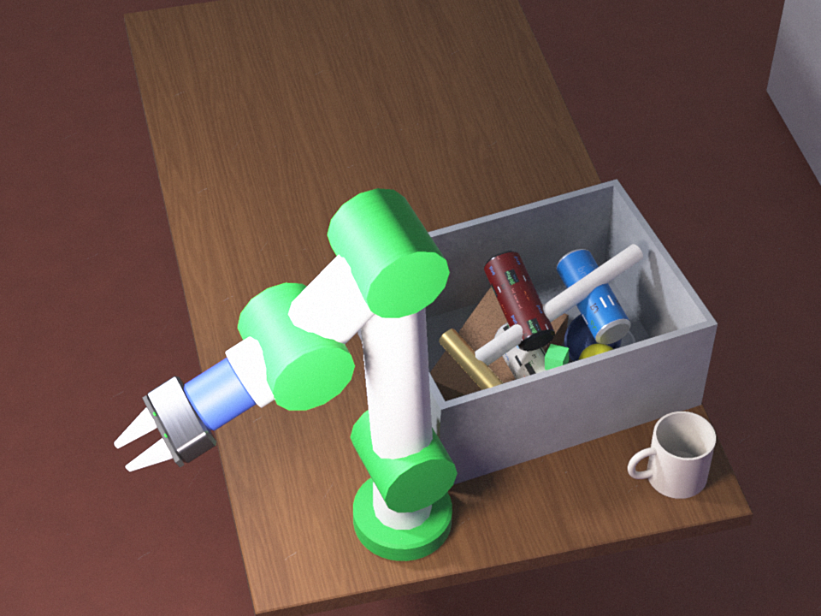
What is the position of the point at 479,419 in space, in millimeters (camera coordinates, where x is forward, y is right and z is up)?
(2348, 90, -145)

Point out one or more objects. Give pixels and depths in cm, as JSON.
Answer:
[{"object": "hammer", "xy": [515, 333], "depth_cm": 241.4}, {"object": "cube", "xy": [556, 357], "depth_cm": 241.3}]

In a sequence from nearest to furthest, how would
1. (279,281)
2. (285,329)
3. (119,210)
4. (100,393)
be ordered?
(285,329)
(279,281)
(100,393)
(119,210)

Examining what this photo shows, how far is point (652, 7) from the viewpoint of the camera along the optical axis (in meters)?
4.29

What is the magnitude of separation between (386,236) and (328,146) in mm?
955

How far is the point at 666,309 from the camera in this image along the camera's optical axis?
99.42 inches

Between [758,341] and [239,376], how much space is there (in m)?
1.80

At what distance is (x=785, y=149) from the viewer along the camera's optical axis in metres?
3.96

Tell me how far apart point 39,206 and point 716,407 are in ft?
4.83

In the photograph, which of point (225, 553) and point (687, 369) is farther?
point (225, 553)

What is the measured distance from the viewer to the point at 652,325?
2591 millimetres

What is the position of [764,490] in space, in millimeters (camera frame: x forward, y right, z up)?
(3333, 654, -337)

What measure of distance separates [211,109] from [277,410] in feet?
2.11

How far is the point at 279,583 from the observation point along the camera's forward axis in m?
2.32

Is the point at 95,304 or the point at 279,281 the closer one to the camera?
the point at 279,281

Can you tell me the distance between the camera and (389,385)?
2117 mm

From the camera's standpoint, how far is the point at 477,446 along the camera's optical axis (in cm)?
239.0

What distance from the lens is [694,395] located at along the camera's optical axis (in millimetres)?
2507
